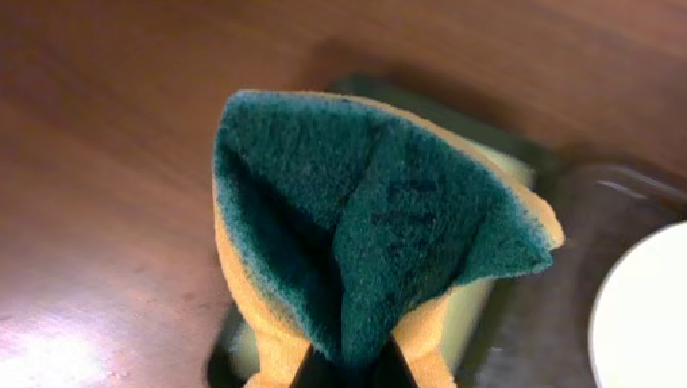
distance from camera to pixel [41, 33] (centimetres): 42.2
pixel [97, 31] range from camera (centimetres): 41.6
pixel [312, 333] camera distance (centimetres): 8.2
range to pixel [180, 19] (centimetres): 40.8
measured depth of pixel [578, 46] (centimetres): 36.2
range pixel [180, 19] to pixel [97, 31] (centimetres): 8.0
